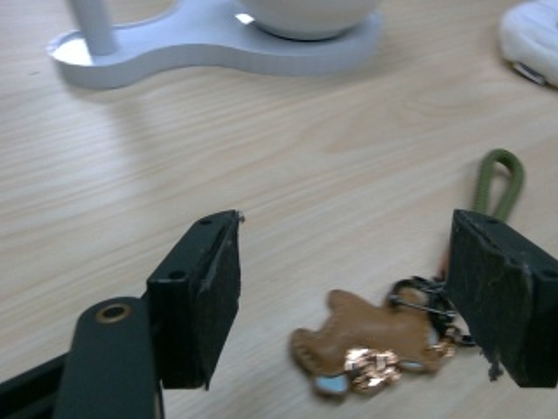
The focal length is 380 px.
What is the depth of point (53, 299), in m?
0.139
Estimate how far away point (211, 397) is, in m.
0.122
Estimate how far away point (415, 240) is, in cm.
17.5
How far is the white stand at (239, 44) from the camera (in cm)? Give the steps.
Actual size ≈ 22.4 cm
Edges: (49, 44), (375, 44)
Apparent size = 375 - 49 = 326 px
Depth = focal length * actual size / apparent size = 380 * 22.4 / 326 = 26.1 cm
